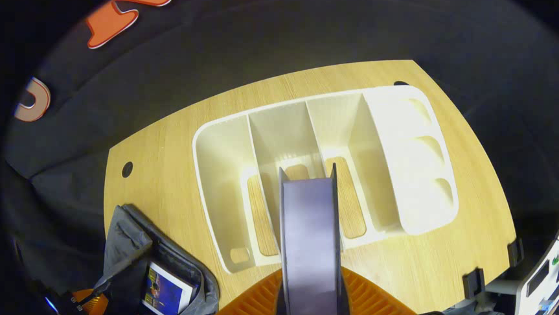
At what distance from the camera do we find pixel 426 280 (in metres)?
0.261

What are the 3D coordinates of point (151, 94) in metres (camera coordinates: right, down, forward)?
(-0.343, -0.202, 0.460)

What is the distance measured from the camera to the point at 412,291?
25.7 centimetres

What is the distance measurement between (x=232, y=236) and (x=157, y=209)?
0.282 meters

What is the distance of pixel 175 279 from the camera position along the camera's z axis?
0.330m

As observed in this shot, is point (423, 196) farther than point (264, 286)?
Yes

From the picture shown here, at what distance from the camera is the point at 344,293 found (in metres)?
0.089

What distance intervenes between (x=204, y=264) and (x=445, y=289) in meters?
0.527

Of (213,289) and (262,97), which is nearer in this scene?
(213,289)

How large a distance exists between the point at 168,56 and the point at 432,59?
741mm

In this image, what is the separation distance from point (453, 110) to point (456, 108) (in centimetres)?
1.8

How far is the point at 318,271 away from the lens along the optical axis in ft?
0.341

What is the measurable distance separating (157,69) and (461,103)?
1.001m

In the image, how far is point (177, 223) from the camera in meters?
0.428

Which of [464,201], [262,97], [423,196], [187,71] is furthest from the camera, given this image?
[262,97]

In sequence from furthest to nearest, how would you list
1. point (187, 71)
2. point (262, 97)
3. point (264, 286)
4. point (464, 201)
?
point (262, 97) > point (187, 71) > point (464, 201) > point (264, 286)

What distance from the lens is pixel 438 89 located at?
455 millimetres

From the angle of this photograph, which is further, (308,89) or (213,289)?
(308,89)

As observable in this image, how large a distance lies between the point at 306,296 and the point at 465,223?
1.405 feet

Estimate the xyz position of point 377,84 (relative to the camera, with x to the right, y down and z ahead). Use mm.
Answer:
(252, -233, 486)

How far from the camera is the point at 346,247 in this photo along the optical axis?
327 mm

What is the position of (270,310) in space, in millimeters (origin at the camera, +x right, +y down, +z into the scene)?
(-8, 87, 79)

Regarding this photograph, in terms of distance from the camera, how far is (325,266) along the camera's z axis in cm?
10.5
